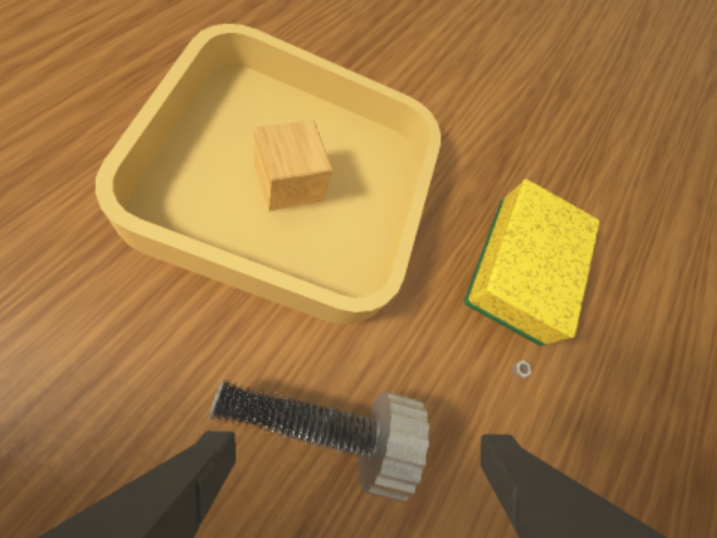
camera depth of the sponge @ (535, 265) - 0.254 meters
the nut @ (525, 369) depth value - 0.261 meters
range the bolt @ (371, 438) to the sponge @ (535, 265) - 0.148 meters
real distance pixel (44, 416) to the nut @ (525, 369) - 0.267 meters
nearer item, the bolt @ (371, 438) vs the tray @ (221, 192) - the bolt
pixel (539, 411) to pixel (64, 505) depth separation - 0.074 meters
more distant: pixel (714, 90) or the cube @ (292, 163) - pixel (714, 90)
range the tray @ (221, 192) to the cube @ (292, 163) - 0.055 meters
